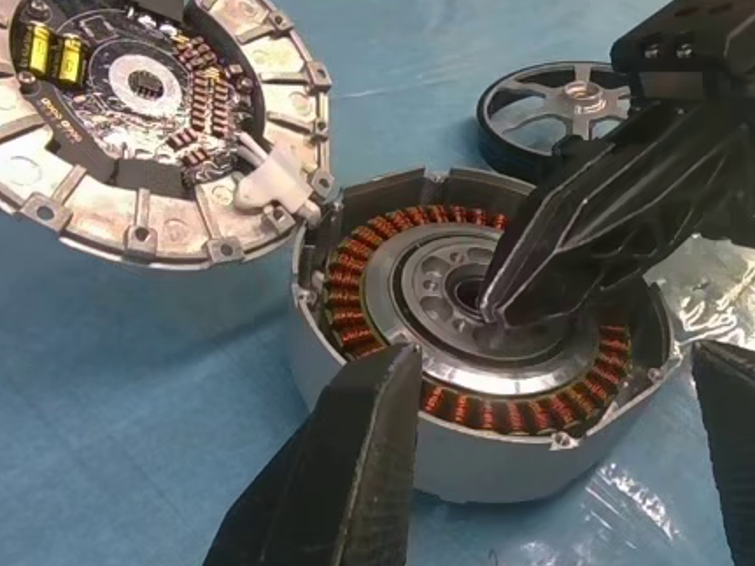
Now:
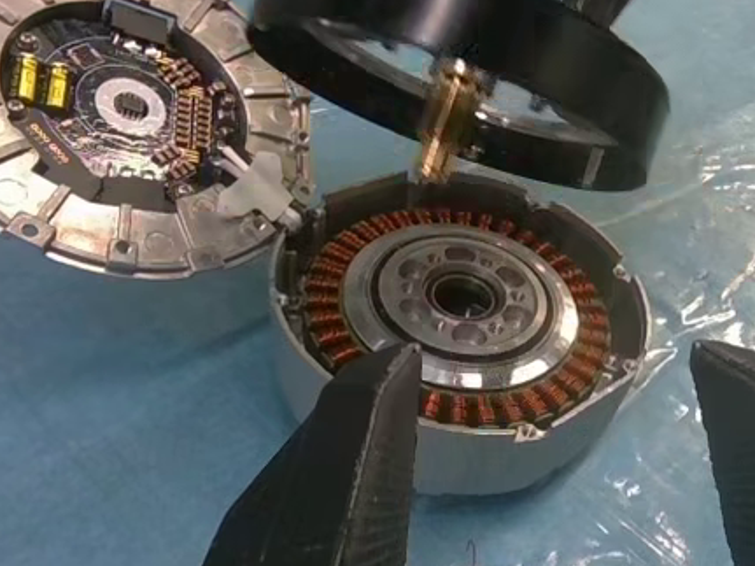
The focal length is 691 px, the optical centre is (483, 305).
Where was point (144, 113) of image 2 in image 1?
[159, 92]
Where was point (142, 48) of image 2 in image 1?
[157, 24]
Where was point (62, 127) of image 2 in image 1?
[74, 103]
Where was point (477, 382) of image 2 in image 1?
[505, 388]
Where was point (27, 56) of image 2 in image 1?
[38, 25]
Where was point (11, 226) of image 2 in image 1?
[25, 208]
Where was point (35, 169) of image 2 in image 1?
[48, 147]
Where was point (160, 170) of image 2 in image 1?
[175, 154]
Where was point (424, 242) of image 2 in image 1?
[445, 241]
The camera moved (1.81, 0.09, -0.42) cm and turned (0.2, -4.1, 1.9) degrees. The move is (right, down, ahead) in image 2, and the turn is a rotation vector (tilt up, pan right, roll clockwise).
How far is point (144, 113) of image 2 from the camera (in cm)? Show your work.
In image 1: (159, 92)
Lens distortion: small
With the camera's turn undone = (159, 92) rotated by (-0.2, 4.1, -1.9) degrees = (211, 111)
Shift in x = 211 - 144 = 67 px
Pixels from centre = 211 - 483 = -272 px
Depth = (focal length * move right - pixels from centre * move ahead) / shift = (691 * 1.81 - (-272) * (-0.42)) / 67 = (1250.71 - 114.24) / 67 = 1136.47 / 67 = 17.0 cm
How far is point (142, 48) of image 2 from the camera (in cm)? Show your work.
In image 1: (157, 24)
Lens distortion: small
With the camera's turn undone = (157, 24) rotated by (-0.2, 4.1, -1.9) degrees = (207, 45)
Shift in x = 207 - 142 = 65 px
Pixels from centre = 207 - 483 = -276 px
Depth = (focal length * move right - pixels from centre * move ahead) / shift = (691 * 1.81 - (-276) * (-0.42)) / 65 = (1250.71 - 115.92) / 65 = 1134.79 / 65 = 17.5 cm
